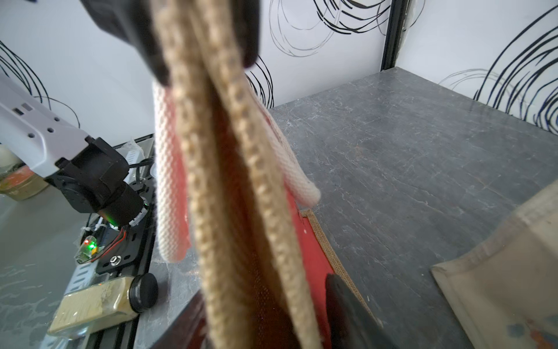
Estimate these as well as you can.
Input: Work out how far the surface at 399,234 is from the surface at 187,262. Answer in cm.
Output: 31.4
Input: Could you figure out which of the surface at 427,149 and the surface at 70,145 is farther away?
Output: surface at 427,149
Input: Can you tell how far the surface at 89,166 is from the camera (cm)?
Output: 28.9
Input: what's the gap in depth from the surface at 399,234 to the surface at 47,48
Answer in cm.
Output: 17.1
Input: i need the depth for the surface at 414,228
Answer in cm.
Output: 27.1
Input: How far into the scene is the surface at 187,262, counting from the camera (cm)?
Output: 30.4
Input: How long would a straight line from the surface at 89,166 to the surface at 70,145 be (cm)?
Output: 3.4
